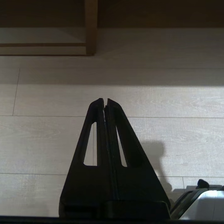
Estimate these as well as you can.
the surface at (31,10) distance from viewpoint: 74.7 cm.
estimated depth of the upright divider at (90,28): 65.3 cm.
nearer of the surface at (55,86) and the surface at (6,150): The surface at (6,150).
front-most of the surface at (32,177), the surface at (216,119): The surface at (32,177).
